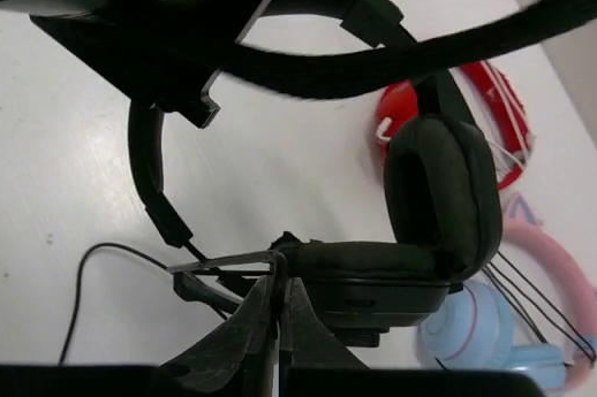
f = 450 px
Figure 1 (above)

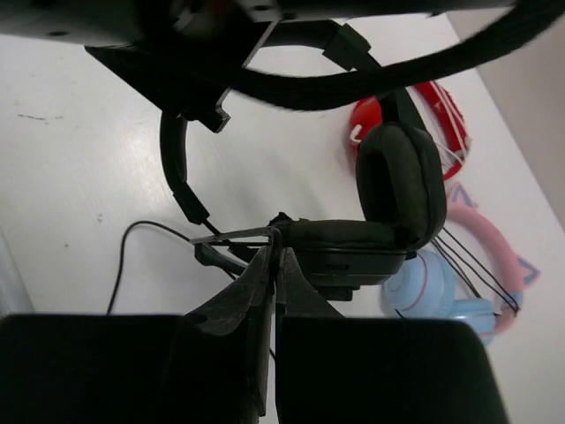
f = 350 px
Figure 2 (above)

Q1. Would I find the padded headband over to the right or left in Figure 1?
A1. Right

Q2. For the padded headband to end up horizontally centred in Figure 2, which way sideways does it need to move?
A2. Left

